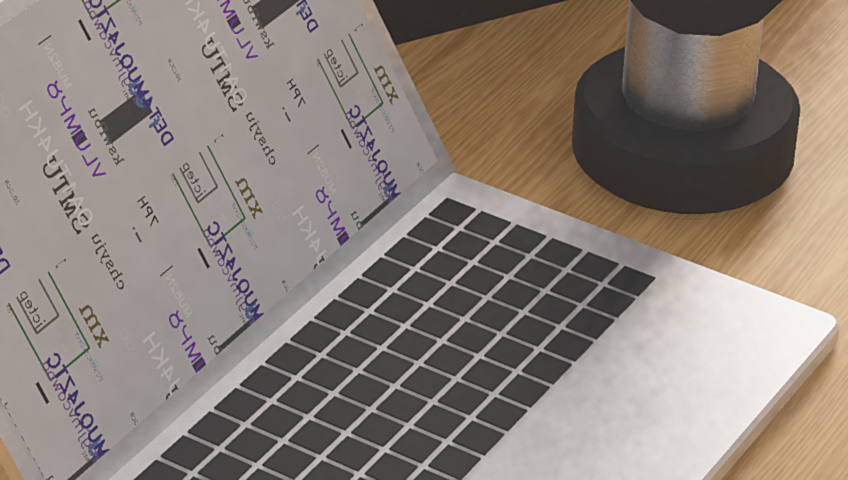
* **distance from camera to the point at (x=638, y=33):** 1.37m
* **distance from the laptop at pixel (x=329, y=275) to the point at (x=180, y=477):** 0.15m
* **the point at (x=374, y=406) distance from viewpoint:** 1.24m
